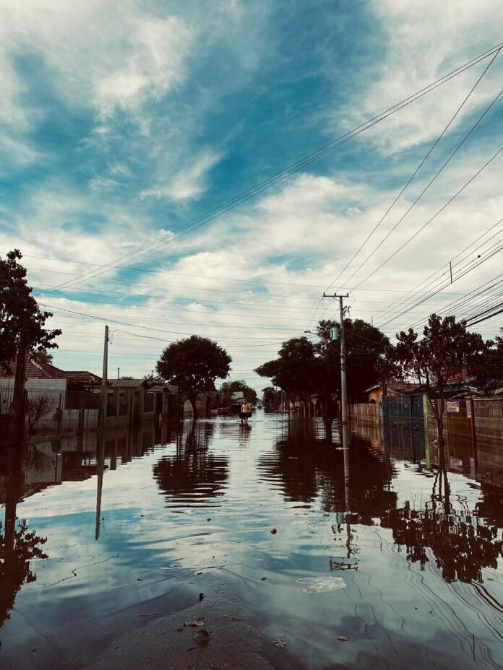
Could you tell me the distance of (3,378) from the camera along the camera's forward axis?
33250 millimetres

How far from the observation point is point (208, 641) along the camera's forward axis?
389cm

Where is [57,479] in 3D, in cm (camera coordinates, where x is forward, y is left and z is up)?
(1287, 485, -361)

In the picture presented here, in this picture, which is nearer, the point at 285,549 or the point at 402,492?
the point at 285,549

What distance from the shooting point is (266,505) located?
9578 millimetres

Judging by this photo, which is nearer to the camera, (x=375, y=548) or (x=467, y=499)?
(x=375, y=548)

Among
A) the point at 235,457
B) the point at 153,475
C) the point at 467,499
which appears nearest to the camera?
the point at 467,499

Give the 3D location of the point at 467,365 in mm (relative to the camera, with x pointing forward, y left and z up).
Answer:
(22266, -9339, -1330)

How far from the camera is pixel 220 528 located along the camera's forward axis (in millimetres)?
7695

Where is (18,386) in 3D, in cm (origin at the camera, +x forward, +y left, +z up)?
(2252, 1020, -226)

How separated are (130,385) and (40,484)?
131 ft

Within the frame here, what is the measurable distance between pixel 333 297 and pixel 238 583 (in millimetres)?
38410

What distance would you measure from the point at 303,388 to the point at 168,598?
204 ft

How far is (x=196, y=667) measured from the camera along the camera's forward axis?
350cm

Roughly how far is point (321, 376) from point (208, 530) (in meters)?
48.7

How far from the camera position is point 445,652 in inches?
148

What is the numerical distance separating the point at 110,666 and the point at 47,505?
6.76 m

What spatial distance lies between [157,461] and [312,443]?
940cm

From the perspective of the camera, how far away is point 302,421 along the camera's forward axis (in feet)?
165

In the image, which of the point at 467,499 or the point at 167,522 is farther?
the point at 467,499

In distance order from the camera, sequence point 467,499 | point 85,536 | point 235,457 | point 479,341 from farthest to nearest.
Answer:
point 479,341 > point 235,457 > point 467,499 > point 85,536

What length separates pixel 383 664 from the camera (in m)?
3.57

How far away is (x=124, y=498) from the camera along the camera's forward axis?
10.2 m
